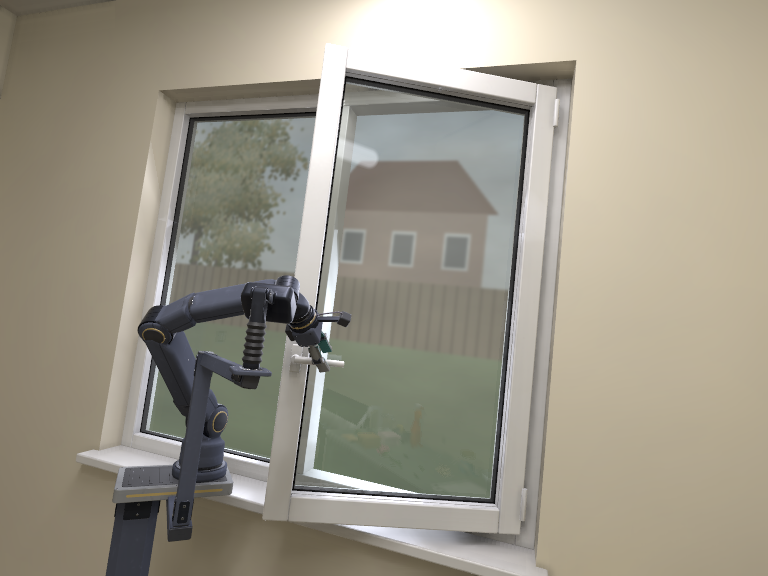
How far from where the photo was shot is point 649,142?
1.104m

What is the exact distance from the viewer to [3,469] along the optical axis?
1635 mm

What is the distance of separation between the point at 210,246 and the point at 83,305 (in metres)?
2.080

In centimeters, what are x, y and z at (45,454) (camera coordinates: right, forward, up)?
(-123.4, 158.2, -60.7)

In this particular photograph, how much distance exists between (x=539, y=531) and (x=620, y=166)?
0.944m

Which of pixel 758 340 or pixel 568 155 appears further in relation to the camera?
pixel 568 155

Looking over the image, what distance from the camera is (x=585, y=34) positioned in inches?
46.55

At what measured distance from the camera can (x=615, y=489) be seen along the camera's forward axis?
3.403 ft

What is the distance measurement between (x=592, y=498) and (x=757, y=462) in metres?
0.357

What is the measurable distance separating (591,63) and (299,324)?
1.035 meters

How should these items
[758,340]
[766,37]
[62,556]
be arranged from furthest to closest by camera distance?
[62,556], [766,37], [758,340]

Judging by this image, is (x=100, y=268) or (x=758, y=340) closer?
(x=758, y=340)

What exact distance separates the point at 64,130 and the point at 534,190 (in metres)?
1.829

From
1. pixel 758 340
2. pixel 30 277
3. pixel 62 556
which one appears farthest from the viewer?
pixel 30 277

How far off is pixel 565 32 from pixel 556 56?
0.071 meters

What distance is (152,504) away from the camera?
104.0 cm

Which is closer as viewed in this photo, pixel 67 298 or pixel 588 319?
pixel 588 319

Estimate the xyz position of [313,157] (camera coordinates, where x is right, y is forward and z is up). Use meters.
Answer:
(-0.185, 1.142, 0.343)

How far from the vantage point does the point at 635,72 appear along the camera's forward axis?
3.717 ft

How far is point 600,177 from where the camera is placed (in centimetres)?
112.9

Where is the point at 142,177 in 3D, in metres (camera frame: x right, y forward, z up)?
(-0.889, 1.598, 0.407)

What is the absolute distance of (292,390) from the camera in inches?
43.04

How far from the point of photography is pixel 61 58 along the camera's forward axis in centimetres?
180.8
